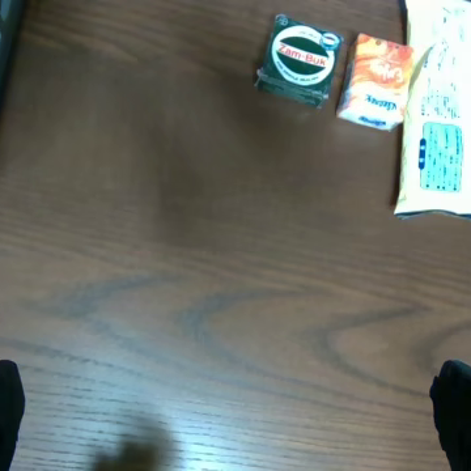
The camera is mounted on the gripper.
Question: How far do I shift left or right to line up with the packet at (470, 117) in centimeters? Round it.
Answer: Right by 21 cm.

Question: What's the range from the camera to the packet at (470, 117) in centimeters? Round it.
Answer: 36 cm.

